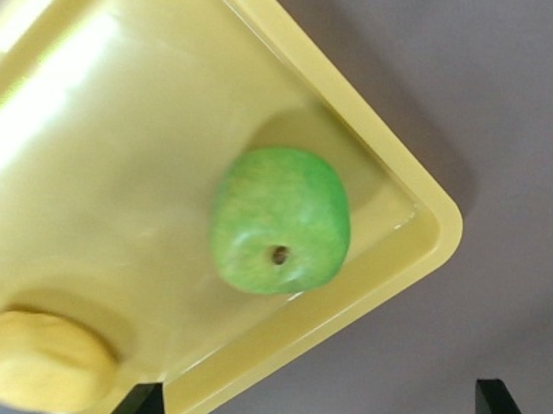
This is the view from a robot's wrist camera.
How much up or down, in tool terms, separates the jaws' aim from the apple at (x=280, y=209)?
up by 0.042 m
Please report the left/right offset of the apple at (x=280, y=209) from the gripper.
left by 0.026 m
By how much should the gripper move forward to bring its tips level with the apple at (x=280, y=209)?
roughly 0.108 m
